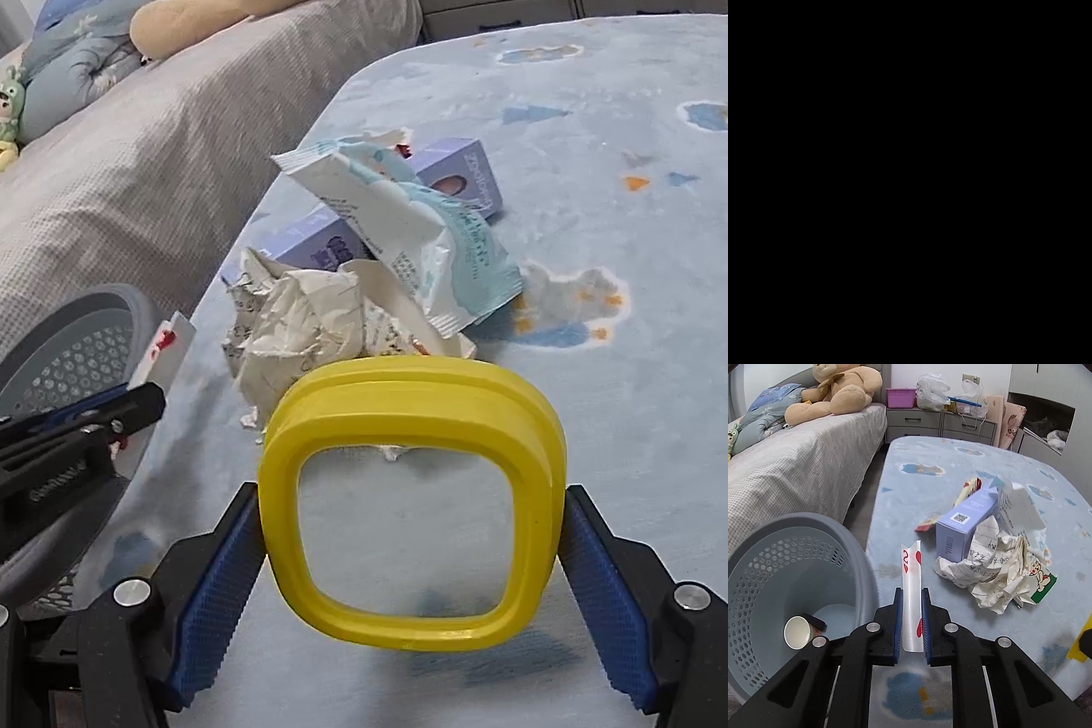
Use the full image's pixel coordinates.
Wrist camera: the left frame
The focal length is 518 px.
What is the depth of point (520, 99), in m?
0.38
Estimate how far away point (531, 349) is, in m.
0.22
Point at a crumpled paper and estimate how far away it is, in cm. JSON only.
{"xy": [303, 328], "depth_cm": 18.8}
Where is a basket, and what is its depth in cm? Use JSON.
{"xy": [77, 345], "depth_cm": 39.2}
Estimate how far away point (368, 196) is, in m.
0.20
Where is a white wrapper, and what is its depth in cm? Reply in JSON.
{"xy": [413, 236], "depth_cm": 20.1}
